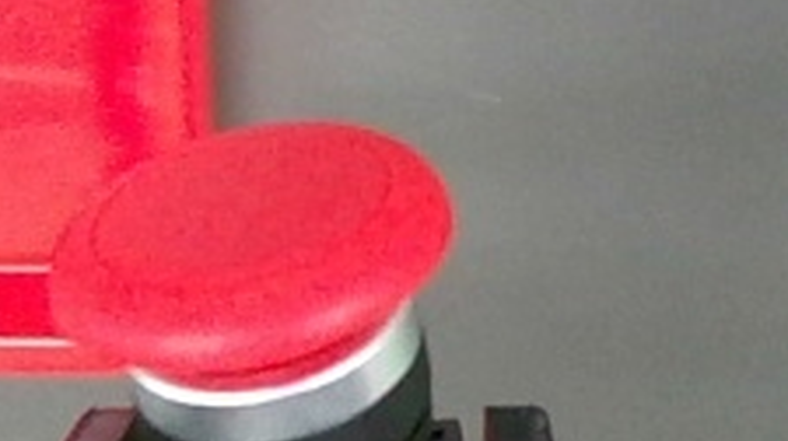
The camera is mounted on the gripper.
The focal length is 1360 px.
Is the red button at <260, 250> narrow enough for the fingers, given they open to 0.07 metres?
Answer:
yes
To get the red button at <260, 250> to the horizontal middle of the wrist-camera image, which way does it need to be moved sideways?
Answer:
right
